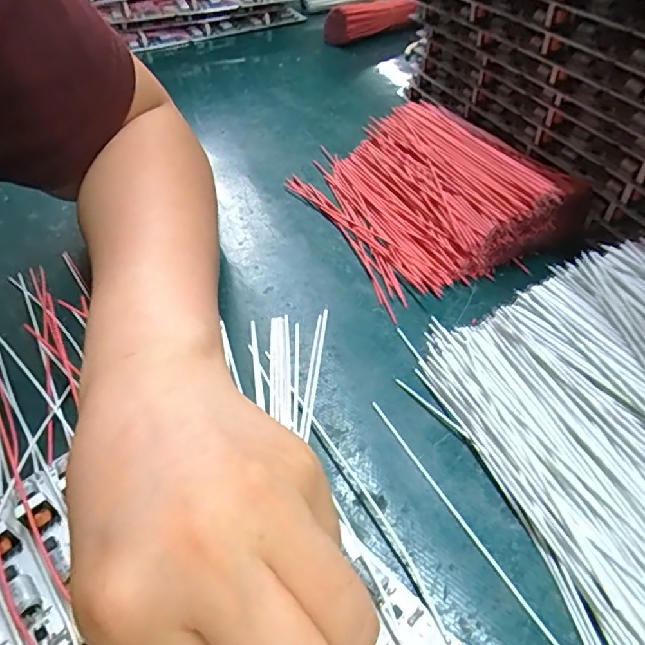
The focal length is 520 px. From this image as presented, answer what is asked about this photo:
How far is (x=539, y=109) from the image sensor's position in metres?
0.327

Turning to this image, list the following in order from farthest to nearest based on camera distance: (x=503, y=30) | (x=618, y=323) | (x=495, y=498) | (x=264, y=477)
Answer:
(x=503, y=30) > (x=618, y=323) > (x=495, y=498) > (x=264, y=477)

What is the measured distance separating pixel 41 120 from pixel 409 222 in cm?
20.4

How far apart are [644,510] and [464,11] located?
1.065 ft

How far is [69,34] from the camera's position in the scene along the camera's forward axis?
0.228 metres

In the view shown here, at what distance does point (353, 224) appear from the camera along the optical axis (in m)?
0.332

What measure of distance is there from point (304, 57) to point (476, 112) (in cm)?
25.3

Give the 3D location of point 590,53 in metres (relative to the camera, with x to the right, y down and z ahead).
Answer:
(0.144, -0.144, 0.277)

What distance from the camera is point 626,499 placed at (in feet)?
0.622

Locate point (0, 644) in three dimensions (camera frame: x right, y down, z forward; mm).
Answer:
(-106, 106, 170)

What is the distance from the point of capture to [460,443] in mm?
219

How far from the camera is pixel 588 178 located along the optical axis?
0.308 meters

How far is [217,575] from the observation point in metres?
0.109

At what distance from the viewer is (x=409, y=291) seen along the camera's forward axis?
0.286 m

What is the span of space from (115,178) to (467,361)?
19.0cm

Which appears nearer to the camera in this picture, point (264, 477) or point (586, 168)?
point (264, 477)

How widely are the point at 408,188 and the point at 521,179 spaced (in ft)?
0.231

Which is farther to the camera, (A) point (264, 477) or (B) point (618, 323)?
(B) point (618, 323)

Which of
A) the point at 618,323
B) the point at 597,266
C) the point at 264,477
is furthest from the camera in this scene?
the point at 597,266

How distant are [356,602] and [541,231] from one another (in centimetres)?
24.3

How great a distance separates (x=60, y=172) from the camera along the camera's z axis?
26.6 centimetres

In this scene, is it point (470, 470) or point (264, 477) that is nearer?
point (264, 477)

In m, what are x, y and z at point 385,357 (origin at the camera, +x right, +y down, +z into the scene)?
(0.031, 0.017, 0.253)
